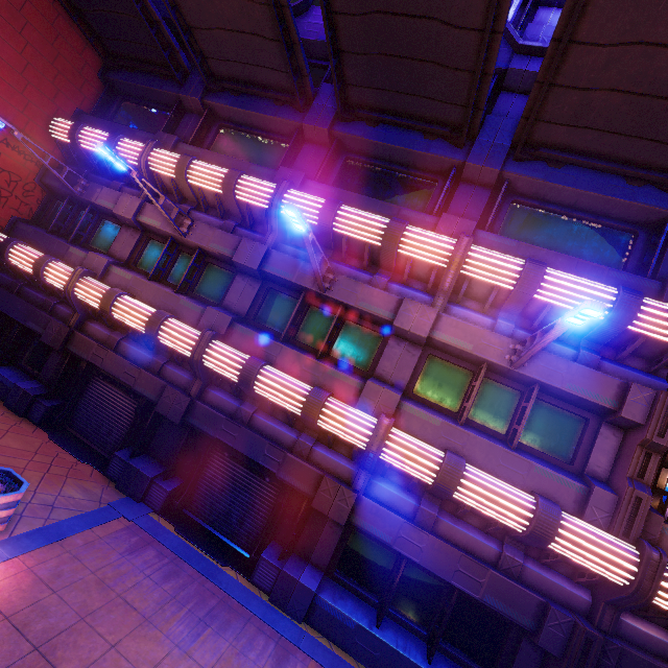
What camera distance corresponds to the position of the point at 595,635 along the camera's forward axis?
6.05 meters

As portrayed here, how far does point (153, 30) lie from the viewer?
1030 cm

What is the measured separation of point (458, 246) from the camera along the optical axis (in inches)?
307

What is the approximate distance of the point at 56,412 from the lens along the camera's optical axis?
10406 millimetres

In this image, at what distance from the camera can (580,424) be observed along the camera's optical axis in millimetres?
7660

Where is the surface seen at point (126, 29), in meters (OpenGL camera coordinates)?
(-6.90, 10.13, -11.12)

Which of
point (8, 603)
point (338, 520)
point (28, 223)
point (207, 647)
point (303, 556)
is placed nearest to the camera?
point (8, 603)

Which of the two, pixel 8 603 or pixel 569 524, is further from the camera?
pixel 569 524

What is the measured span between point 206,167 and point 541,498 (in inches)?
471

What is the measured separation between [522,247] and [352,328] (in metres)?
4.65

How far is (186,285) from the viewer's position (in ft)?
34.6

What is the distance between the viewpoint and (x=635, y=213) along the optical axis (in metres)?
7.91

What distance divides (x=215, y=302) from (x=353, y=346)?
4.62 m

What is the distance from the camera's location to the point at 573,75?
669 centimetres

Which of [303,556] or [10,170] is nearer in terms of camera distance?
[303,556]

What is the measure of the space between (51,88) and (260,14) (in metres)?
8.71

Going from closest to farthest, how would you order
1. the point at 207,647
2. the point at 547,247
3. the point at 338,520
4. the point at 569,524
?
1. the point at 207,647
2. the point at 569,524
3. the point at 338,520
4. the point at 547,247

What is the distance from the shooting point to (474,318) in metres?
8.24

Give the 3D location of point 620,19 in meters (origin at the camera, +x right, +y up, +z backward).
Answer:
(4.81, 5.29, -5.61)

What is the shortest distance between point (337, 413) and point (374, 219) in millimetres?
4901

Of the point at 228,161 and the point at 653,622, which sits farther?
the point at 228,161

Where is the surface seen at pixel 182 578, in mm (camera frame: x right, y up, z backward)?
(-3208, -5170, -7055)

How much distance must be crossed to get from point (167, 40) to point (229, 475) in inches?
536
